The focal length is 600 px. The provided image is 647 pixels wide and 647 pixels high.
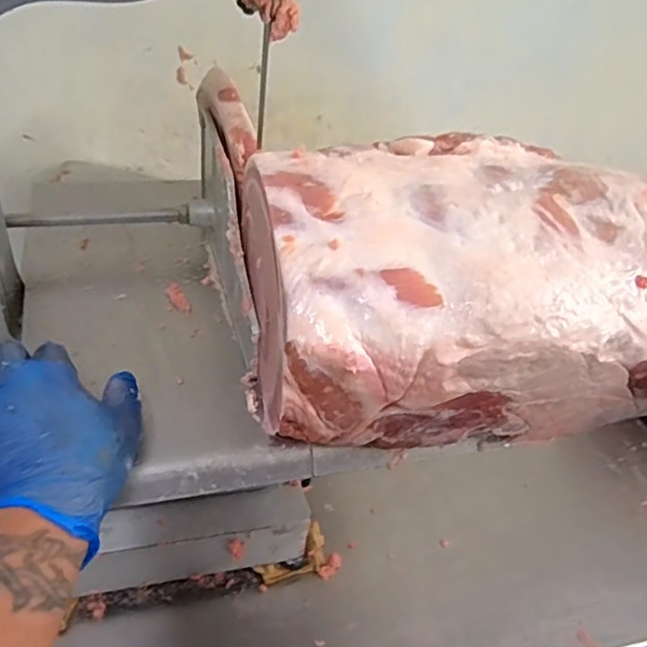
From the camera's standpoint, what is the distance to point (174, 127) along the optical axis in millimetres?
803

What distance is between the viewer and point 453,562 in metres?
0.754

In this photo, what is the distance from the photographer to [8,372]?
35.3cm

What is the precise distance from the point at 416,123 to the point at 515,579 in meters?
0.657

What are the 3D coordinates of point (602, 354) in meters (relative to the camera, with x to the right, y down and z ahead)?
(0.157, 0.020, 0.357)

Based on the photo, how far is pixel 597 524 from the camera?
867 millimetres

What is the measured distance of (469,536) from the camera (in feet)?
2.602

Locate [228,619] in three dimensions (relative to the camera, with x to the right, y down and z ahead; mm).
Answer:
(-110, 340, 648)

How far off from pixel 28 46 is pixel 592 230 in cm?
65.6

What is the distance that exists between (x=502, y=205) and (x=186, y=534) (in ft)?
1.521

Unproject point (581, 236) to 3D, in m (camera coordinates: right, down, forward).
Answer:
(0.146, -0.047, 0.366)

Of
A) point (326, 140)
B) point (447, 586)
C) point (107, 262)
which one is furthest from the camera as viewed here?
point (326, 140)

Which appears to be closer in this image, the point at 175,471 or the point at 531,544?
the point at 175,471

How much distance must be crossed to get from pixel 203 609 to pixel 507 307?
52.5 centimetres

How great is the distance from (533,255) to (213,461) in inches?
9.01

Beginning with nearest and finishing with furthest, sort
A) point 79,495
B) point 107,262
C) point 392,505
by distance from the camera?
1. point 79,495
2. point 107,262
3. point 392,505

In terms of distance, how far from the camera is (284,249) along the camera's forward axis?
346mm

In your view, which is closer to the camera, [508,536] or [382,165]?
[382,165]

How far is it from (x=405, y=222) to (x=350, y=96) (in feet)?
1.906

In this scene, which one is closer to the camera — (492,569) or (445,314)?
(445,314)

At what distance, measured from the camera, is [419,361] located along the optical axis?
33.5 cm

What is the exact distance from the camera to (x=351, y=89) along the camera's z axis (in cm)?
87.5

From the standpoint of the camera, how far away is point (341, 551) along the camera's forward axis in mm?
747
